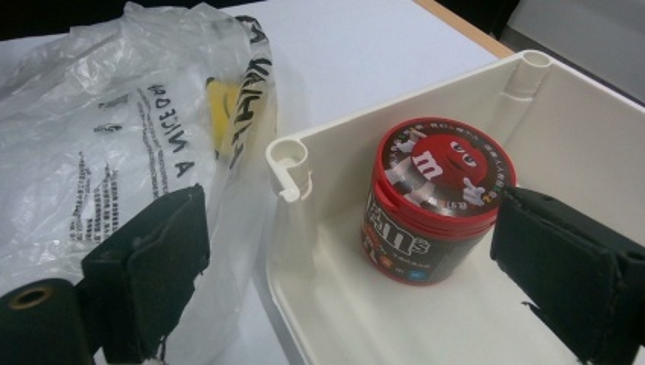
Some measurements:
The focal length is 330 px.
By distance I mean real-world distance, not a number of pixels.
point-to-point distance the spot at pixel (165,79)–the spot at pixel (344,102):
166 mm
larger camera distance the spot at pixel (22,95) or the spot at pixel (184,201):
the spot at pixel (22,95)
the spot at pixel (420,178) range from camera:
147 mm
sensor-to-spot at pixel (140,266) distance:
62 mm
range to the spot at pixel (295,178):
151 mm
